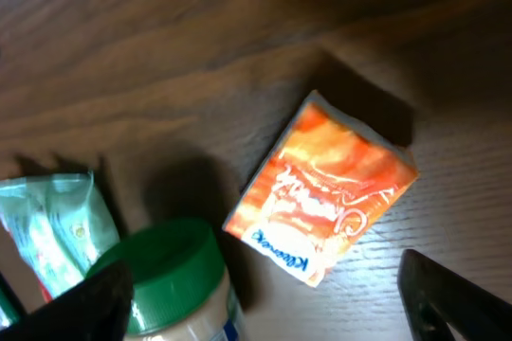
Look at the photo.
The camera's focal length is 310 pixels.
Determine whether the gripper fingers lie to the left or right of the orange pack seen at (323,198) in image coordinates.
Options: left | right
left
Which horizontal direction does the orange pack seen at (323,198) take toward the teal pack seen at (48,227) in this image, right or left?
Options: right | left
left
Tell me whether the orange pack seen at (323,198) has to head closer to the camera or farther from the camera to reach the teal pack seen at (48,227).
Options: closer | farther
farther
